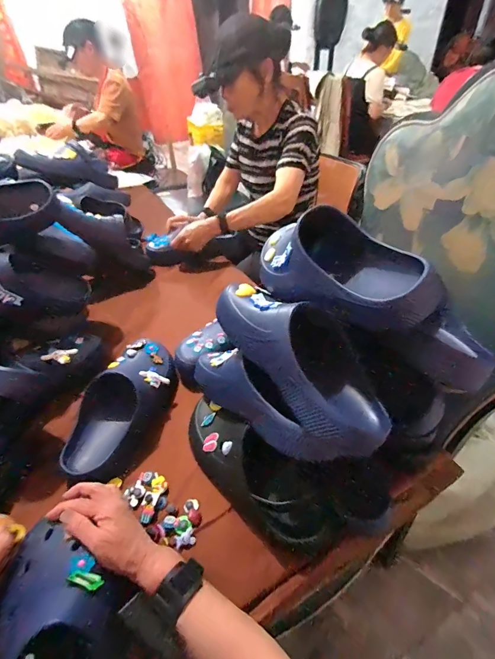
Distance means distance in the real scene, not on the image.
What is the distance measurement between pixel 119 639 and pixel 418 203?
26.08 inches

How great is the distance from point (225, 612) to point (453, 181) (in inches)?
23.60

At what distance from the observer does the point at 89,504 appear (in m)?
0.429

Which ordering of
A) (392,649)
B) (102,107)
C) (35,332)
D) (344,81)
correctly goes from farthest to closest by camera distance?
(344,81) → (102,107) → (392,649) → (35,332)

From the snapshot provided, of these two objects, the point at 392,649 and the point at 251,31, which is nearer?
the point at 392,649

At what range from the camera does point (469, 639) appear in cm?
79.4

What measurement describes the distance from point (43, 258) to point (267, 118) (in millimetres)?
812

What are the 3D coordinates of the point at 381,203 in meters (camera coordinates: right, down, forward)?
(0.234, -0.220, 0.602)

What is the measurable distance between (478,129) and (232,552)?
62.3 cm

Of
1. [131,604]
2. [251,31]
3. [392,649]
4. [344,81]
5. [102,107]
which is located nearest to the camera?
[131,604]

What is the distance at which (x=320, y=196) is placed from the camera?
253.2 centimetres

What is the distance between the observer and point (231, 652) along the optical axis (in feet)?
1.133

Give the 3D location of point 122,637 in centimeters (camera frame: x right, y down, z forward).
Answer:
(-12.4, 30.7, 34.3)

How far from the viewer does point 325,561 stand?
0.435 meters

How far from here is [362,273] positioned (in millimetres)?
421

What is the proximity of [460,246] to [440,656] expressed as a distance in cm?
94.1

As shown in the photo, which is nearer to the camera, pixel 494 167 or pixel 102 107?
pixel 494 167

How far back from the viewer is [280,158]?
997mm

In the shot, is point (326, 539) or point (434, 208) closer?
point (326, 539)

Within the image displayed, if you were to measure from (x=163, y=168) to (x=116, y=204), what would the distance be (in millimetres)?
1567

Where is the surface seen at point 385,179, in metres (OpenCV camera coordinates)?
(0.236, -0.256, 0.587)

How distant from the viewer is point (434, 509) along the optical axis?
923 millimetres

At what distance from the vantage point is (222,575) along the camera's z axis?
431mm
